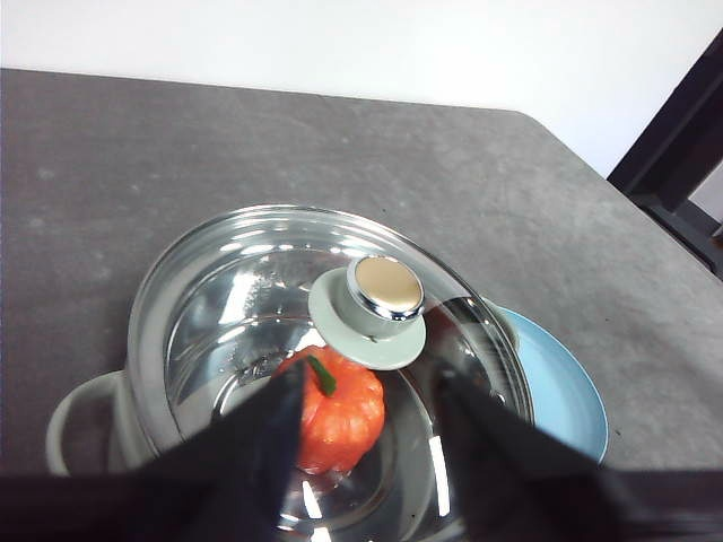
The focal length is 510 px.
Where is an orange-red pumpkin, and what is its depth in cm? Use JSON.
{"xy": [339, 412], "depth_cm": 31.3}
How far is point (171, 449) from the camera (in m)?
0.086
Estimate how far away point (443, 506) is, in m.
0.334
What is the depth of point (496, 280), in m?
0.655
